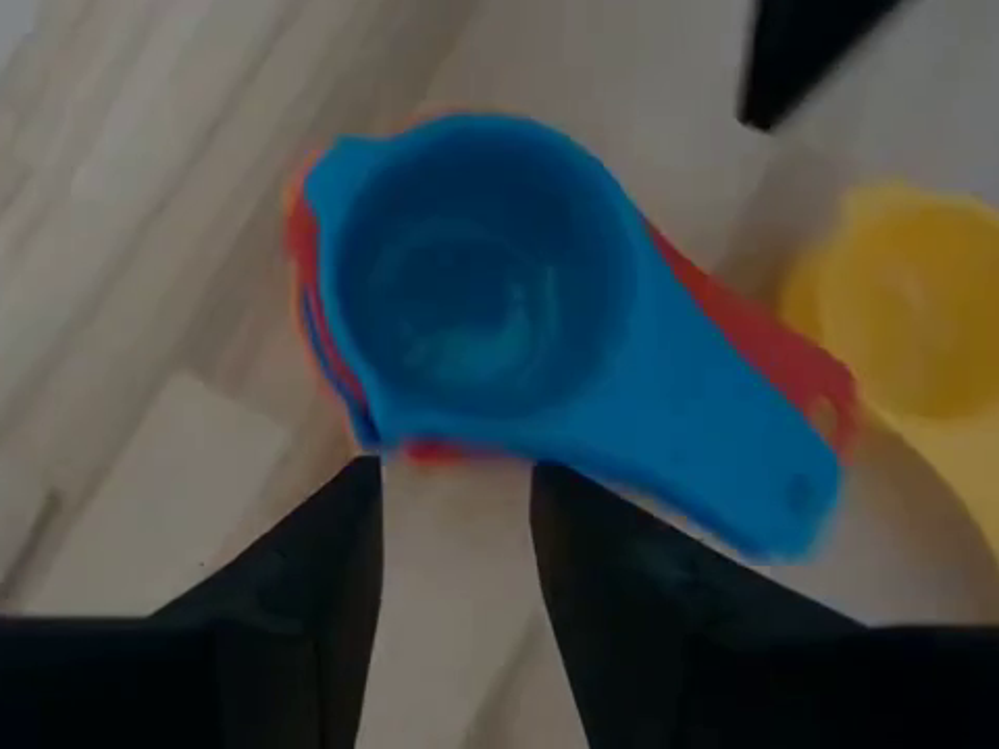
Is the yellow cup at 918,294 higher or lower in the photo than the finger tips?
higher
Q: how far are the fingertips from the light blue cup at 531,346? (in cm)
6.3
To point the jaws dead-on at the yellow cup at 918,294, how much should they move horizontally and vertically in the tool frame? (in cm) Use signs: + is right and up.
14.8, 1.0
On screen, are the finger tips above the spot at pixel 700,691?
yes
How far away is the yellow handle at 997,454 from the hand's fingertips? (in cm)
16.5
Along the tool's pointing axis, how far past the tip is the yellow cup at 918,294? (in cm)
10.8
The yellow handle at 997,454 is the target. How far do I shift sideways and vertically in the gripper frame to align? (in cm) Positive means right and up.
14.9, -2.5
